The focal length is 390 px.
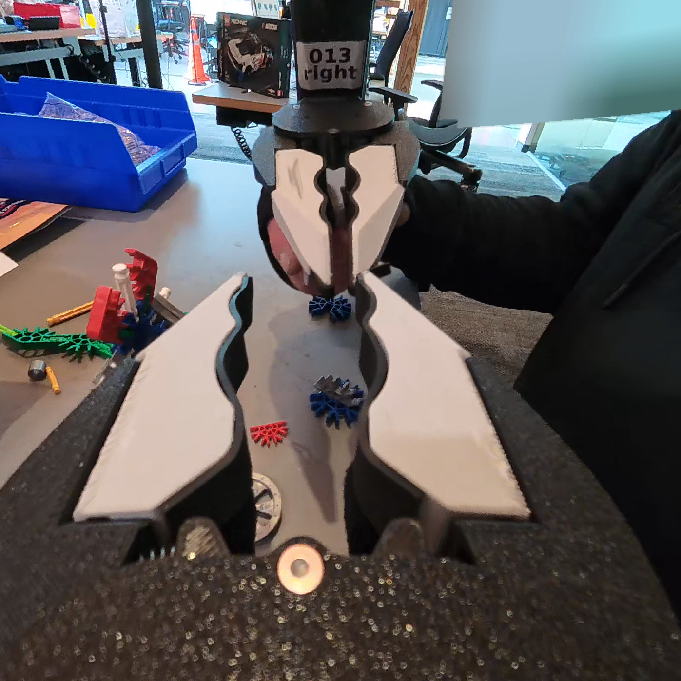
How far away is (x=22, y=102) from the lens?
52.9cm

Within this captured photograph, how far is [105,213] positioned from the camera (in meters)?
0.44

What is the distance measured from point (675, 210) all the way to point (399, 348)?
0.826 ft

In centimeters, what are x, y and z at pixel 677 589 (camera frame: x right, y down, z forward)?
(15.3, 11.3, 20.2)

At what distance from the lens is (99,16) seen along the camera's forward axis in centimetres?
223.7

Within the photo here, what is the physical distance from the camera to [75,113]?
0.49m

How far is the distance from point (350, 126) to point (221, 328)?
16.7 cm

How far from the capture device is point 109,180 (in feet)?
1.37

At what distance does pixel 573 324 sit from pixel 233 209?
1.293 ft

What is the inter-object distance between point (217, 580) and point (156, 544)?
0.061 ft

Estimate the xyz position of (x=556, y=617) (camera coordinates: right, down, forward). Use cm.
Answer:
(2.7, 3.5, 5.4)

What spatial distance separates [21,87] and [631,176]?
30.29 inches

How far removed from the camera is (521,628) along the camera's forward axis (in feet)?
0.16

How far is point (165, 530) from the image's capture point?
0.206ft

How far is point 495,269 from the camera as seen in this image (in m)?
0.37

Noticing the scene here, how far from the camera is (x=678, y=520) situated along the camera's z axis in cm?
20.4

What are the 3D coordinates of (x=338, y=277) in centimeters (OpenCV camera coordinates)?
(-0.3, -4.4, 26.0)

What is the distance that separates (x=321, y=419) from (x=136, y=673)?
0.721 ft
